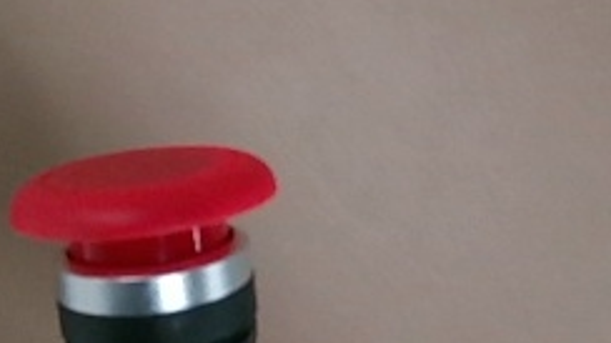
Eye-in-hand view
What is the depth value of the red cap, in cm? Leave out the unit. 13.5
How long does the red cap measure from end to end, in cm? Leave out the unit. 3.7
